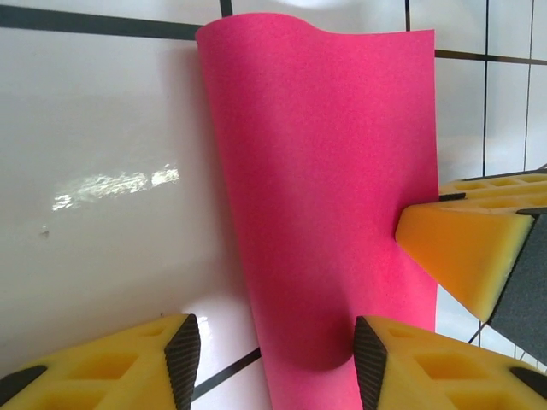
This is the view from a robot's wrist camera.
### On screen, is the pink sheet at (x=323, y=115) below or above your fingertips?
Above

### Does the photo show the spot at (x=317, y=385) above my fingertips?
No

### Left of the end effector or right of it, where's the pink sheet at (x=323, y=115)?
Right

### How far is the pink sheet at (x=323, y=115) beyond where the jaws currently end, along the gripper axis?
~2.8 centimetres

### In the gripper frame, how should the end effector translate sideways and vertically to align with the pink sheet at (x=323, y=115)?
Right by 1.3 centimetres, then up by 5.3 centimetres

